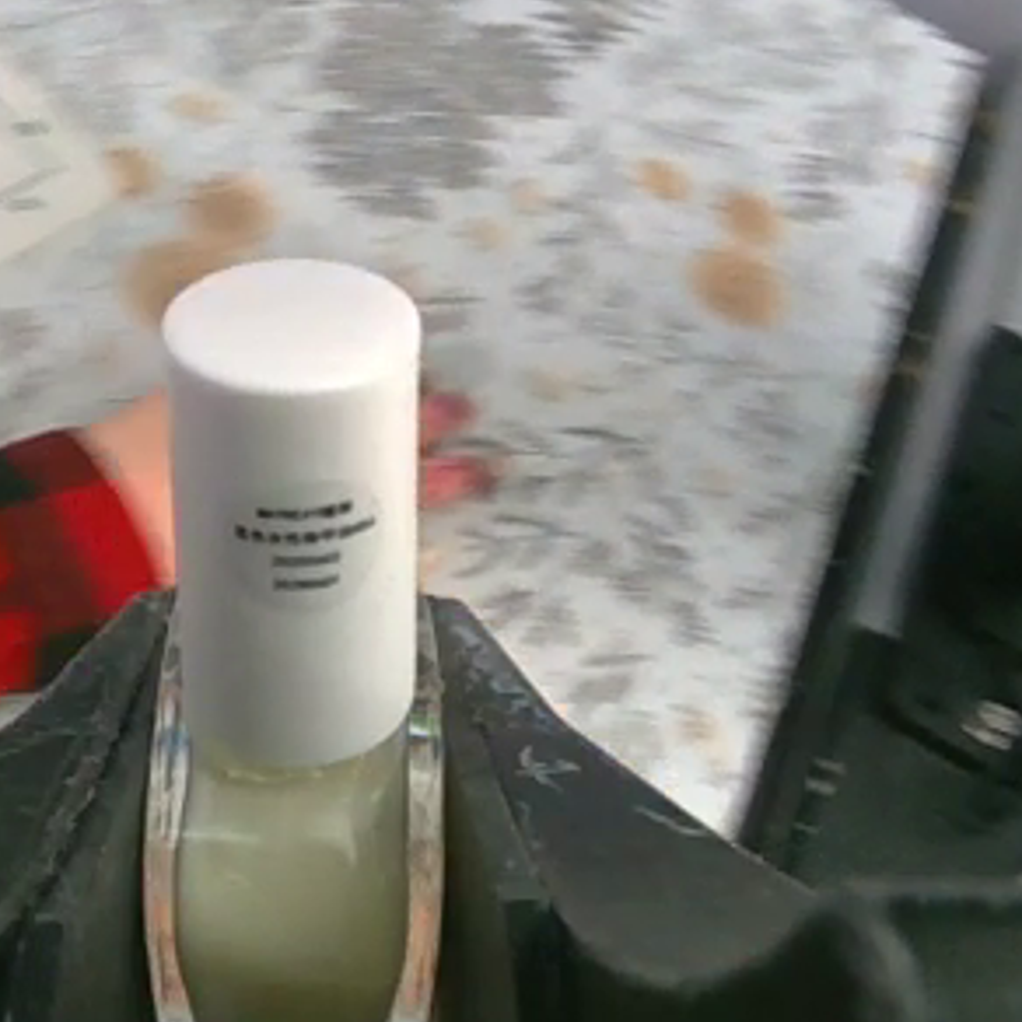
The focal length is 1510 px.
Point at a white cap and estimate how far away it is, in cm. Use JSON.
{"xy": [288, 337], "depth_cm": 8.8}
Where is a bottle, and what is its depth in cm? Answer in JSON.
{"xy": [288, 845], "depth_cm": 9.7}
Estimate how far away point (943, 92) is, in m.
0.70
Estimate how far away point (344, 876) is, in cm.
9.7
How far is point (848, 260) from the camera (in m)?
0.62
